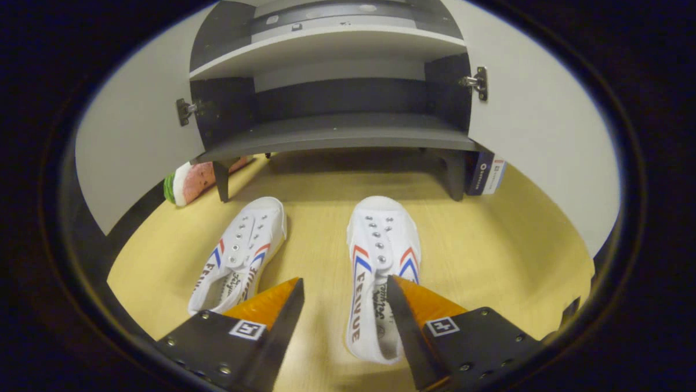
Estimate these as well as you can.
From where this photo was taken, how far away is the surface at (414, 284), in centimetres?
=> 12.0 cm.
Is the surface at (500, 212) more than 20 cm from where the picture was taken?
=> Yep.
Which would the camera see as farther away: the shoe cabinet at (337, 135) or the surface at (254, 225)?
=> The shoe cabinet at (337, 135).
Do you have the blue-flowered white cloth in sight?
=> Nope.
what depth is the wooden floor at (493, 239) at
Report lengths in centimetres.
=> 21.7 cm.
